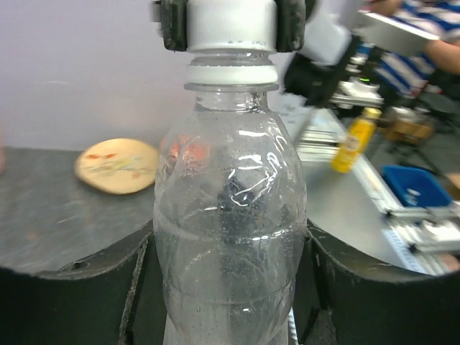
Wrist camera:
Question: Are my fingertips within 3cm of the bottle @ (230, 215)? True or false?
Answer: False

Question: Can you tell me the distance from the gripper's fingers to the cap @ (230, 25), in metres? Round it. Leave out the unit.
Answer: 0.09

